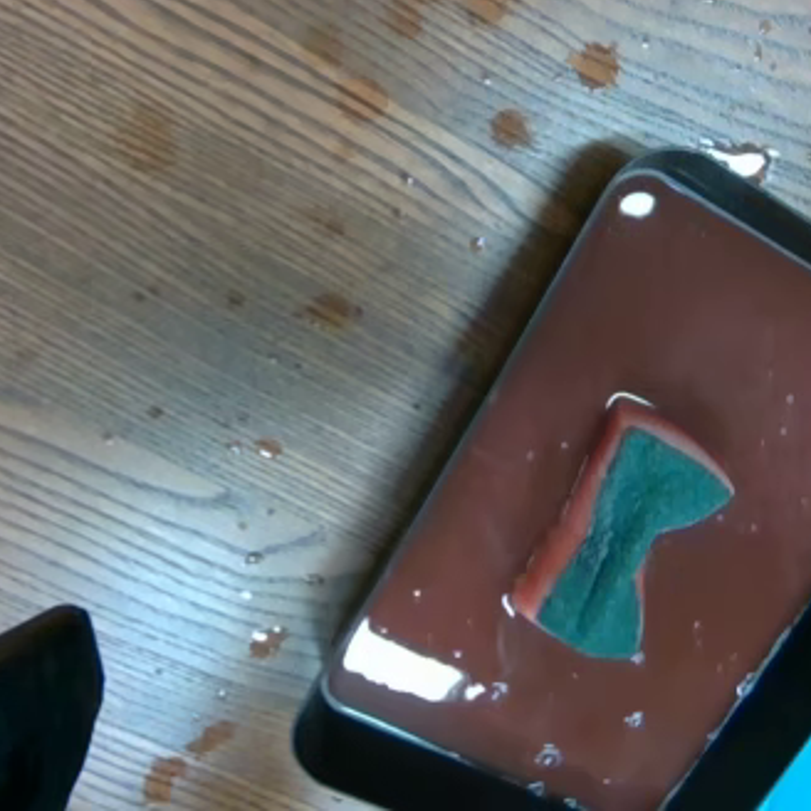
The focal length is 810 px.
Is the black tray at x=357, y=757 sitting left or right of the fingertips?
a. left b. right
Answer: a
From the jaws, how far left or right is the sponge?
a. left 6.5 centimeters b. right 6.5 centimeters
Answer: b
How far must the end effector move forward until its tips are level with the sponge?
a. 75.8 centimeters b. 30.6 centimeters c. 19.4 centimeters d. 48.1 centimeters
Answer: c
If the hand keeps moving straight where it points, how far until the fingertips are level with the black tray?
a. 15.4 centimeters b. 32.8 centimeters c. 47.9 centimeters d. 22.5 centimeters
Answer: a
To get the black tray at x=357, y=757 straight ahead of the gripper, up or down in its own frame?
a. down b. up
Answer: a
